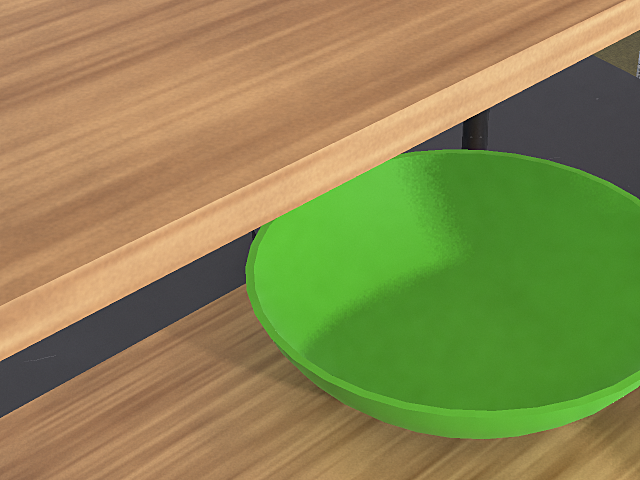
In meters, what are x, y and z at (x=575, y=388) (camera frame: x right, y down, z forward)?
(0.090, 0.052, 0.399)

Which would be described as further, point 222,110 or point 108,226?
point 222,110

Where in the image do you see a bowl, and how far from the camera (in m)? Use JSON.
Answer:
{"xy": [458, 292], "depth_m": 0.451}

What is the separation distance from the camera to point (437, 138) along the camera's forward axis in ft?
3.14

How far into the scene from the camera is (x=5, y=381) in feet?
2.37

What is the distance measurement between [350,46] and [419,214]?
26.3 centimetres

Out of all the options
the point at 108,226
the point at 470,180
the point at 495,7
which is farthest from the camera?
the point at 470,180

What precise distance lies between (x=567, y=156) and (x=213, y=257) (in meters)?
0.31

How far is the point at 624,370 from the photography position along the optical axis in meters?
0.39

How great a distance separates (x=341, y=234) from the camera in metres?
0.45

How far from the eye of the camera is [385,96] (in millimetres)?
190

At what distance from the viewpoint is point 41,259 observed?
0.508 ft

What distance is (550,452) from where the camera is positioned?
384 mm

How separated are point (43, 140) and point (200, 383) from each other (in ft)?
0.81

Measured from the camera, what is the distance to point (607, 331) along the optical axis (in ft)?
1.37

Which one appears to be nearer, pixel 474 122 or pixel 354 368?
pixel 354 368

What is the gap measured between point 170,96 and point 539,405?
0.24 meters

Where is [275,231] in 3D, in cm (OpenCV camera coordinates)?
(-1.7, -0.3, 42.8)
